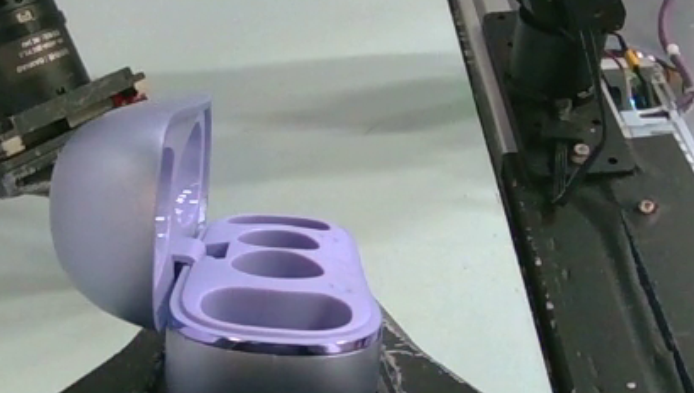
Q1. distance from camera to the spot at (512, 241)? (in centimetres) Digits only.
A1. 46.8

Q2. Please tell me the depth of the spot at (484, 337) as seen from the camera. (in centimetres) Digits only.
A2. 41.6

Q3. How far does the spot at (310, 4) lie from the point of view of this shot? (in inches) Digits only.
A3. 26.6

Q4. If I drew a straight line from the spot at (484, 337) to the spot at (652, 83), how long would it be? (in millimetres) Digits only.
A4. 260

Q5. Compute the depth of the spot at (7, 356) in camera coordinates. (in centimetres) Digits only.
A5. 41.2

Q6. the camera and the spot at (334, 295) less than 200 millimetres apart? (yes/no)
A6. yes

